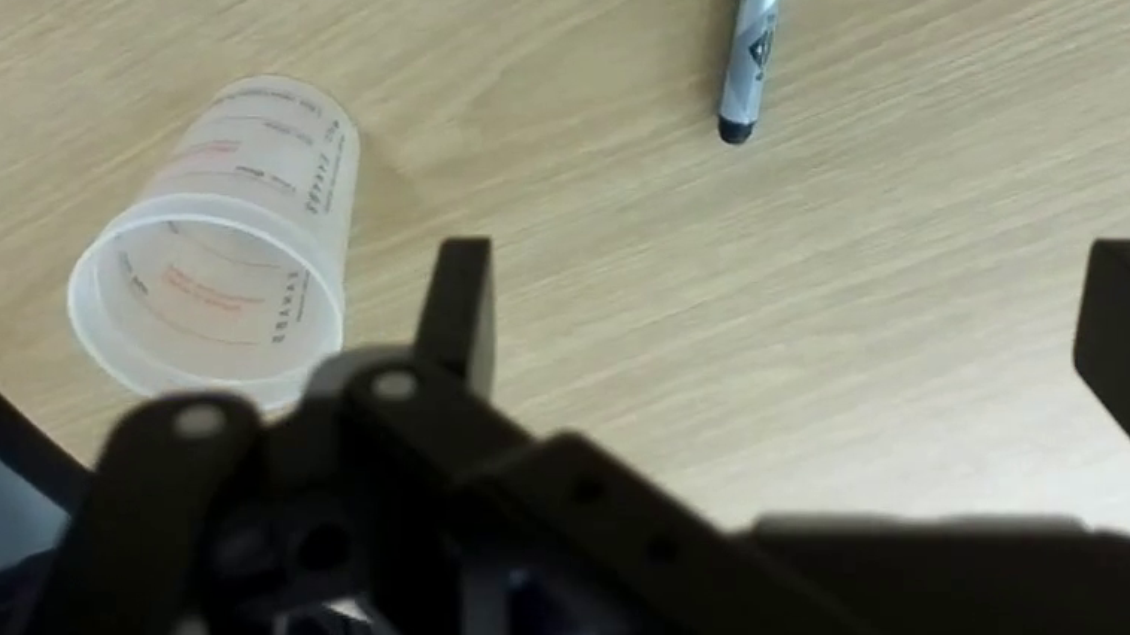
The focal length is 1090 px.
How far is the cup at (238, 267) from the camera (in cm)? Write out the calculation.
Real size ≈ 12.8 cm
Endpoints: (136, 391), (355, 128)
Size in the image = √((355 - 136)² + (391 - 128)²) = 342 px
Distance = focal length · real size / size in the image = 1090 · 12.8 / 342 = 40.8 cm
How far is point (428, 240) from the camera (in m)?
0.490
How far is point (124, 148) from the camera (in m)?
0.463
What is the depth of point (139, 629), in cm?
8.2
